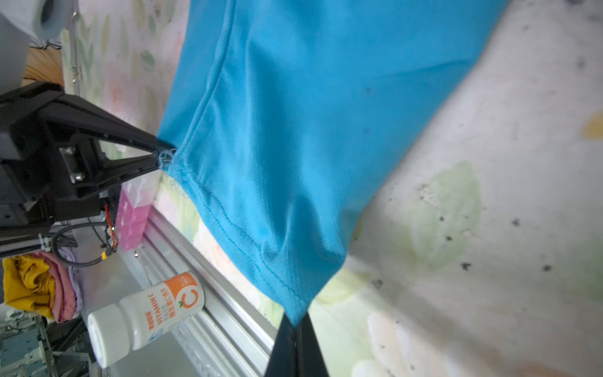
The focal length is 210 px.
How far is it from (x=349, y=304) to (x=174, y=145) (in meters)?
0.176

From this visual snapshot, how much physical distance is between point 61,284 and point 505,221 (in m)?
0.887

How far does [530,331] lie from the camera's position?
3.24 inches

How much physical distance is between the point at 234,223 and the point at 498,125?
131 mm

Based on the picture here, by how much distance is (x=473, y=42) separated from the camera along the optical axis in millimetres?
79

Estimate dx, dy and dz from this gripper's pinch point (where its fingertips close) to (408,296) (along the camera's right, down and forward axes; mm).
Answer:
(58, -4, 12)

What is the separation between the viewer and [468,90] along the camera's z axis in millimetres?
84

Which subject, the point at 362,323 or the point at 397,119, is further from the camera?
the point at 362,323

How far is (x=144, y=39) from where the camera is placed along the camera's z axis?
0.740ft

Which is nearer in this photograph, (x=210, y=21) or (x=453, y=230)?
(x=453, y=230)

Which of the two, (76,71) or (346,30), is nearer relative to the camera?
(346,30)

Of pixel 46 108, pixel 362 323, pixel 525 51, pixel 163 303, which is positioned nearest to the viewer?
pixel 525 51

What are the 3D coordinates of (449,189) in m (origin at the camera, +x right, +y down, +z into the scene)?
(0.067, -0.004, 0.091)

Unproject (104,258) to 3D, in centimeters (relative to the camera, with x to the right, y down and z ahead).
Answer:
(-30.6, 8.8, 33.6)

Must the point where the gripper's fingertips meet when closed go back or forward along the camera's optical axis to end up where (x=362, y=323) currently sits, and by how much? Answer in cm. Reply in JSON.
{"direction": "forward", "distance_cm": 2.8}

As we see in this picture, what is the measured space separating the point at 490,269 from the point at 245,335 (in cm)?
18.6

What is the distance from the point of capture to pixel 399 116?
94mm

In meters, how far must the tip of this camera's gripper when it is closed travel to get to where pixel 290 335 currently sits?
0.021

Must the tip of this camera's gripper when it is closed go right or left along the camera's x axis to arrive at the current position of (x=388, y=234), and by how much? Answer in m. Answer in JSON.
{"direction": "right", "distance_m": 0.048}

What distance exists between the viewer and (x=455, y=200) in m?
0.091

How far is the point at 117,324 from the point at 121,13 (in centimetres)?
31.7

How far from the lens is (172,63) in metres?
0.201

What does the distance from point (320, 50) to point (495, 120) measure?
0.079 meters

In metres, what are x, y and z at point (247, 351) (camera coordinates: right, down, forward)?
(-0.044, 0.130, 0.191)

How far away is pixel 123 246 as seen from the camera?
0.284 meters

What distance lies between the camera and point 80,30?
13.22 inches

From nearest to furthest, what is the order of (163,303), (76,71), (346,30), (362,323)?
1. (346,30)
2. (362,323)
3. (163,303)
4. (76,71)
